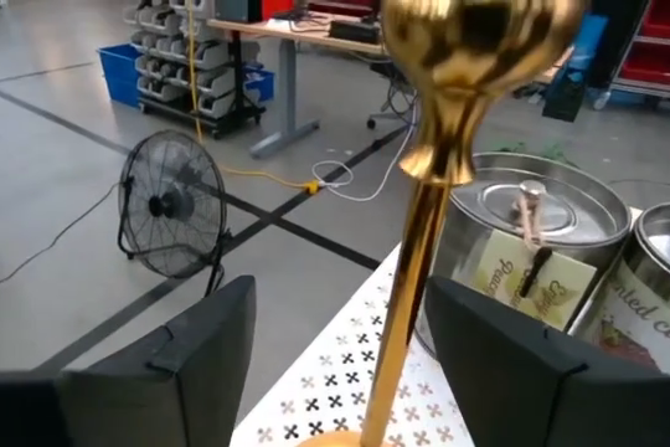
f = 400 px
Which way should the tag at (550, 303) slide to get closer to the centre of the photo, right or left?
left

If a plan requires the tag at (550, 303) to be right of the gripper in the camera view, is that requirement met?
yes

Should a rope on the gold holder at (470, 47) be pulled rightwards to centre it in the frame?
no

